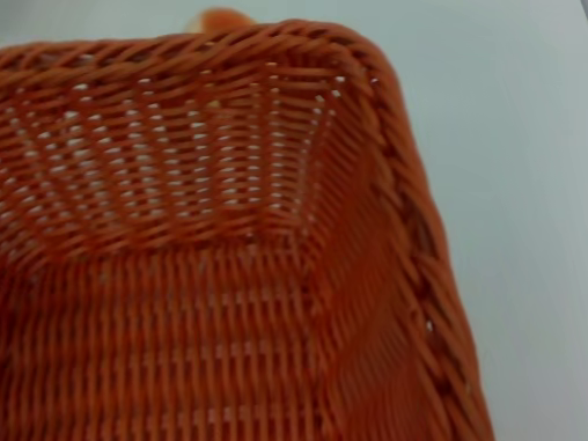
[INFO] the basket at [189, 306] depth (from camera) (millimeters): 377
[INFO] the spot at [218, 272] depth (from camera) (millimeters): 390
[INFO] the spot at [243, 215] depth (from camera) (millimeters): 392
